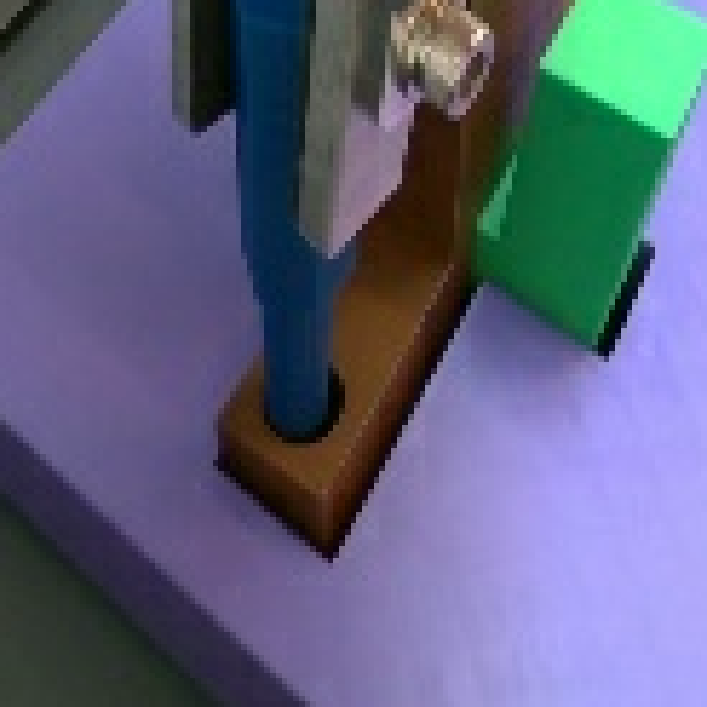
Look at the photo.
From the viewpoint of this photo, point (416, 284) is 0.23 m away.
Out of point (704, 324) and point (221, 48), the one further from the camera is point (704, 324).
Point (169, 135) is more remote from the camera than point (370, 663) by 0.06 m.
From the viewpoint of this photo, point (117, 456) is 0.21 m away.
Point (658, 25) has a depth from the camera of 0.21 m.
